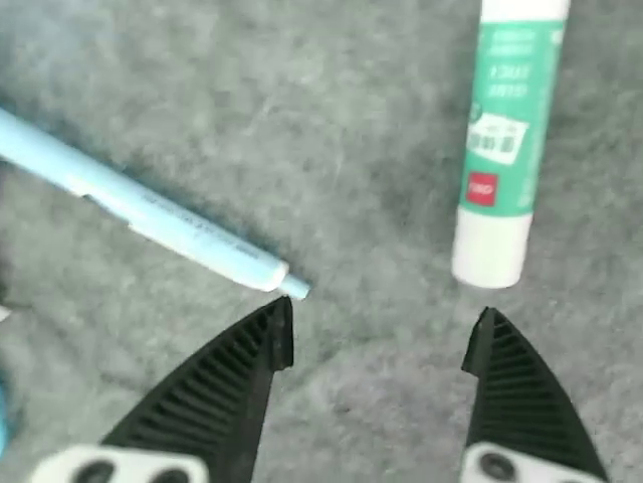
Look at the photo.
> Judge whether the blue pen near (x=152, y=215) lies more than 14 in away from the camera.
No.
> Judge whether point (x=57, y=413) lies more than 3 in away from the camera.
Yes.
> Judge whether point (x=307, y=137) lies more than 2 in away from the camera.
Yes.
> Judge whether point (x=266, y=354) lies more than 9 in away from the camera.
No.
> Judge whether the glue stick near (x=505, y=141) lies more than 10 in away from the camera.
No.
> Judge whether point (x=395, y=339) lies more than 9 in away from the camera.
No.
